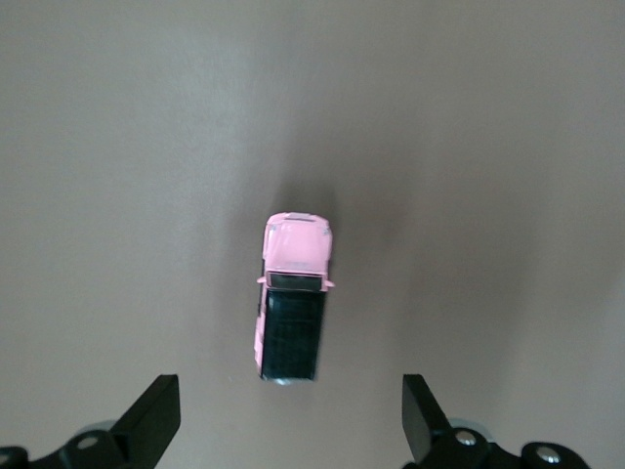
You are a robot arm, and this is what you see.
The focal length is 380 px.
Input: Find the distance between the jeep at (x=292, y=307) and the camera. I need it in centimetres. Digits only.
Output: 26.9
Input: depth from camera for the surface at (x=90, y=317)
I need it in centimetres. Digits only.
Output: 30.2
Input: depth from camera for the surface at (x=371, y=47)
I need it in centimetres. Digits only.
Output: 29.3
Input: Depth estimate for the surface at (x=45, y=98), please. I need it in centimetres. Digits only.
Output: 27.1
Input: What's the 3D distance the surface at (x=90, y=317) to the jeep at (x=292, y=307) in centimetres? Digits only.
Output: 16.8
Input: In this image, which is closer: the surface at (x=358, y=197) or the surface at (x=56, y=451)?
Output: surface at (x=56, y=451)
Input: Work out how far the surface at (x=371, y=47) is from the surface at (x=56, y=451). I need it in centimetres. Digits only.
Output: 30.4
